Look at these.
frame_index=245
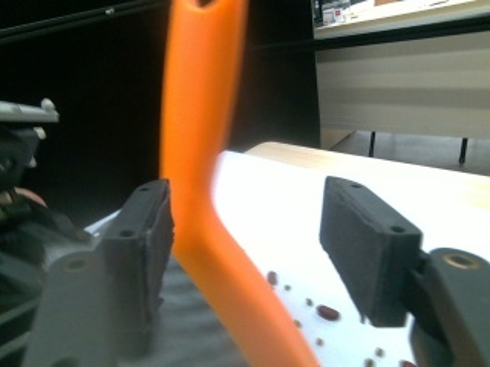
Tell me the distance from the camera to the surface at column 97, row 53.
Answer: 61.0 cm
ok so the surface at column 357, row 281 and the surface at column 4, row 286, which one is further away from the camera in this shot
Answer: the surface at column 4, row 286
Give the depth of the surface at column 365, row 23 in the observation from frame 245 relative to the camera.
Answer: 116.4 cm
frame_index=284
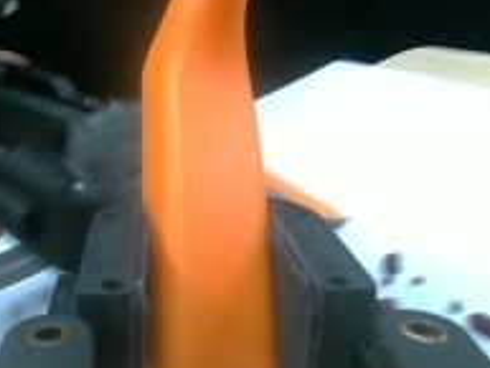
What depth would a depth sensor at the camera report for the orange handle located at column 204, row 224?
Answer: 8.9 cm
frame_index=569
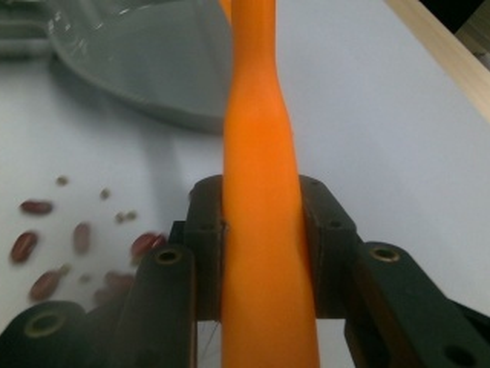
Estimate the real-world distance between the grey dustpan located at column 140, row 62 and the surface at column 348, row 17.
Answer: 22.4 cm
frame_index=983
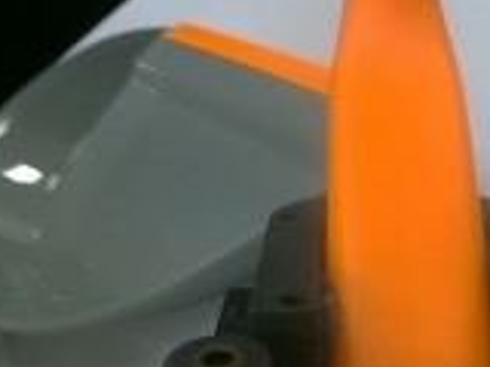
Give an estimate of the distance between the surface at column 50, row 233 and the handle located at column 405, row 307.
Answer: 22.1 cm
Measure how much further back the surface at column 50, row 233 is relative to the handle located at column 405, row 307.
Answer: 20.0 cm
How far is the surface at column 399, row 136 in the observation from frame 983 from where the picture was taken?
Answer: 7.8 cm
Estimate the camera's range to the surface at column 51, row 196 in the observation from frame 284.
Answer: 13.1 cm
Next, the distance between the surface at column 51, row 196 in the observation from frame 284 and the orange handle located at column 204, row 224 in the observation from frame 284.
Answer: 5.9 cm
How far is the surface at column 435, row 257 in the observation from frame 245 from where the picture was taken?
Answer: 6.9 cm
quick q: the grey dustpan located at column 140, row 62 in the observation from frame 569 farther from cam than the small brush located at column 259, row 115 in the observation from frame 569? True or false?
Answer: true
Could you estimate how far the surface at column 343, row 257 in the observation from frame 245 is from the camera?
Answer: 9.0 cm
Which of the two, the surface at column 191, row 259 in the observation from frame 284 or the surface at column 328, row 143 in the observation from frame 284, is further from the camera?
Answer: the surface at column 328, row 143 in the observation from frame 284
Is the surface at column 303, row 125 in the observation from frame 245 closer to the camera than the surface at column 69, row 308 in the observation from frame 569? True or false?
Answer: false
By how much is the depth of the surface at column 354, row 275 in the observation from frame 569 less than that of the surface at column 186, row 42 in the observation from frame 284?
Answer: 2.3 cm
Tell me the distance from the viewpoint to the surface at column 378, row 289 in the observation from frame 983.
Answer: 7.6 cm
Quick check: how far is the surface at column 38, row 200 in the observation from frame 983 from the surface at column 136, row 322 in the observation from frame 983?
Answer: 9.0 cm
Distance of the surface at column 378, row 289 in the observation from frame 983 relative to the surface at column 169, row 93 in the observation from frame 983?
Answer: 23.8 cm
